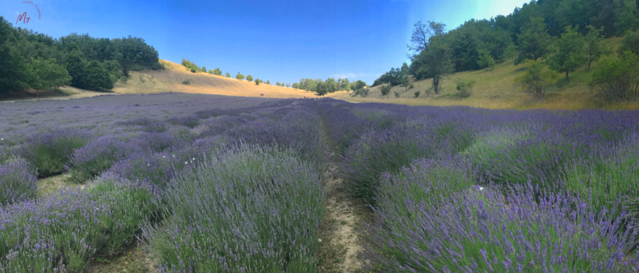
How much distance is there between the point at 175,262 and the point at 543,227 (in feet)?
6.98

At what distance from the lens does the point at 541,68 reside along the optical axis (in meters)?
20.0

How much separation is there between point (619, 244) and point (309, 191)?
1.85 m

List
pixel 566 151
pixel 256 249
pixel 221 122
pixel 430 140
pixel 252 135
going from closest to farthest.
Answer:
pixel 256 249
pixel 566 151
pixel 430 140
pixel 252 135
pixel 221 122

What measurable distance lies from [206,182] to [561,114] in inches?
304

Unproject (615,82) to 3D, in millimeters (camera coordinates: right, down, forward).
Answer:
(12455, -2284, 9977)

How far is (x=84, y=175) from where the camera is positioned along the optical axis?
159 inches

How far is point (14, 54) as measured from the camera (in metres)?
28.6

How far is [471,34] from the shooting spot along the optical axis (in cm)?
5772

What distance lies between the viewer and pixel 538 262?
97cm

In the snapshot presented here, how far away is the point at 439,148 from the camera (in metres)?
3.18

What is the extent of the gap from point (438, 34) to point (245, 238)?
45191mm

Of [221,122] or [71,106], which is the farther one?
[71,106]

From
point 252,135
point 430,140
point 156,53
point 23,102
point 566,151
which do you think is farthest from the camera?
point 156,53

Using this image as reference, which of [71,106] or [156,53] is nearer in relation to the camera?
[71,106]

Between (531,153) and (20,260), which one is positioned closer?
(20,260)

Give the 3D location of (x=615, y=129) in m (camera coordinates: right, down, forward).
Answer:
(3.84, -0.09, 3.07)

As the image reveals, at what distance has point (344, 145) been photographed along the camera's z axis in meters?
5.37

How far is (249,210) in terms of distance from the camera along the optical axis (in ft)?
6.15

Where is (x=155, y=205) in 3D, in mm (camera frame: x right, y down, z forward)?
(-1930, 809, 2795)

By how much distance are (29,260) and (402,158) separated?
3472mm

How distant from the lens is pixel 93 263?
6.77 feet

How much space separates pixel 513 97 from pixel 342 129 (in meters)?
24.0
